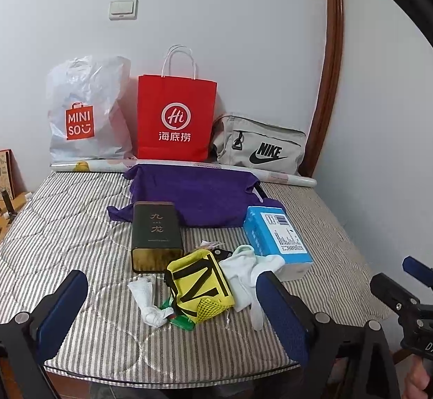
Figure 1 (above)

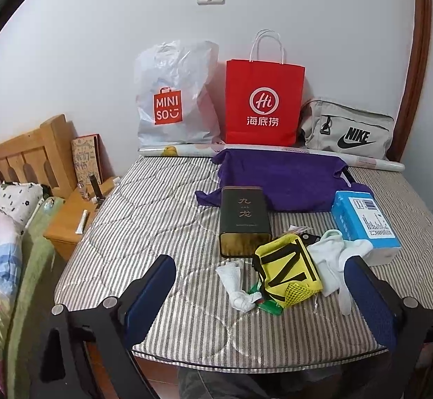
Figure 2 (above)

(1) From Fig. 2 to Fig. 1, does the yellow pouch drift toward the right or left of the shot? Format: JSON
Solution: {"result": "left"}
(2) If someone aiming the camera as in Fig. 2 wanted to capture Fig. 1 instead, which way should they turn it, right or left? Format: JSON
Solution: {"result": "right"}
